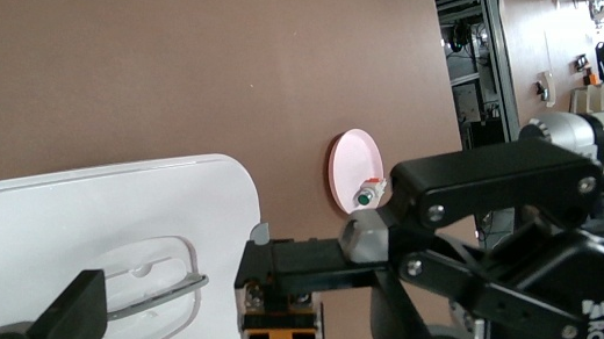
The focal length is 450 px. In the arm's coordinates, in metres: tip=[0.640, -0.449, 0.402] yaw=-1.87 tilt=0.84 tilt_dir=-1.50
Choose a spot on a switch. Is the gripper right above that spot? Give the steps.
Switch: at (286, 337)
Going straight down, the gripper lands at: (237, 297)
Error right in the image ≈ 0.007 m
Error up in the image ≈ -0.012 m
Image right, in the arm's axes = (cos(yaw), sin(yaw)) = (cos(-1.87), sin(-1.87)) = (-0.295, -0.956)
Image up, in the arm's axes = (-sin(yaw), cos(yaw)) = (0.956, -0.295)
Move = error right × image right + error up × image up = 0.007 × (-0.295, -0.956) + (-0.012) × (0.956, -0.295) = (-0.014, -0.003) m
Target = tip + move = (0.640, -0.449) + (-0.014, -0.003) = (0.626, -0.452) m
Distance to move = √((-0.014)² + (-0.003)²) = 0.014 m
Lined up (within 0.02 m)? 0.014 < 0.02, so yes
